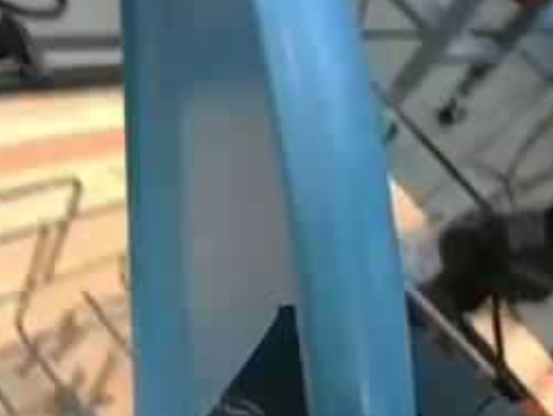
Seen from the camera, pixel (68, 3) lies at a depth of 222cm.
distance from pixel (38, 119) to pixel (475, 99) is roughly 282cm
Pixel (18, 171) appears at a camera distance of 58cm.
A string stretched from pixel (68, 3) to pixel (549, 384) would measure 193cm.
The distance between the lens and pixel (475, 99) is 320cm.
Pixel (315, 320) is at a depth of 6cm.
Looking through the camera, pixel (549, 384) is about 76cm away.
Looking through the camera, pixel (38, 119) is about 64cm away.
